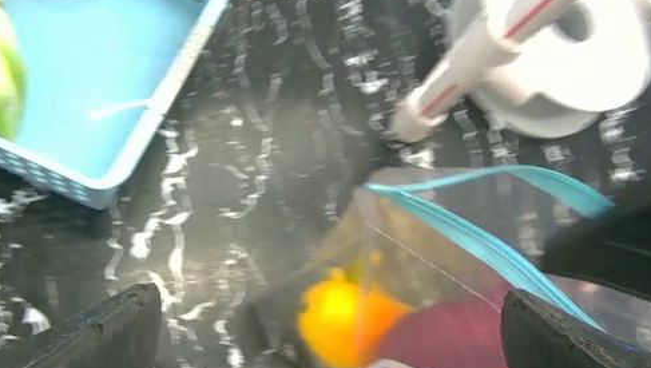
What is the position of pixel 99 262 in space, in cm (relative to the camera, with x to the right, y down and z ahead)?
(-16.5, 5.8, 42.3)

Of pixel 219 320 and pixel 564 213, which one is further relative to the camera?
pixel 219 320

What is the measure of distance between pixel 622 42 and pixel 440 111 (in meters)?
0.24

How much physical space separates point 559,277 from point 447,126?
0.29 metres

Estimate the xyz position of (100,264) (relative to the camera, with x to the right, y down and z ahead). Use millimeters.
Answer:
(-165, 59, 423)

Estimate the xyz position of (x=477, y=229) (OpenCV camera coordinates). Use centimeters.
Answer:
(7.2, 2.2, 27.1)

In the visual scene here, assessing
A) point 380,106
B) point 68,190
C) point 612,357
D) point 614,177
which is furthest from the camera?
point 614,177

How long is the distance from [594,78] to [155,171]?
0.41 metres

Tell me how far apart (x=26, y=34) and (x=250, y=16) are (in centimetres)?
18.3

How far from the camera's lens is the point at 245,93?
19.89 inches

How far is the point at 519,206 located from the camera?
281 millimetres

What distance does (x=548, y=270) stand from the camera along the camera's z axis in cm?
28.4

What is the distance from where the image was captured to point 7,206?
41.6 cm

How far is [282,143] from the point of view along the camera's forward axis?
50.0 cm

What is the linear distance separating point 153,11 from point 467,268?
35.8cm

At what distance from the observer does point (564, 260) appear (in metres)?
0.28

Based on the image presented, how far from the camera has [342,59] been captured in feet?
1.80

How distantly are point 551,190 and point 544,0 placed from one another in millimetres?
130

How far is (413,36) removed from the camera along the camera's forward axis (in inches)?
22.97

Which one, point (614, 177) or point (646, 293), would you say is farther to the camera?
point (614, 177)

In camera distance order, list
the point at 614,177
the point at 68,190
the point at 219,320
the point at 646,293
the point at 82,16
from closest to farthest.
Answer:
the point at 646,293
the point at 68,190
the point at 219,320
the point at 82,16
the point at 614,177

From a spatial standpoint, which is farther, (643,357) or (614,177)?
(614,177)

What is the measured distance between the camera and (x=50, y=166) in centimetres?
35.6
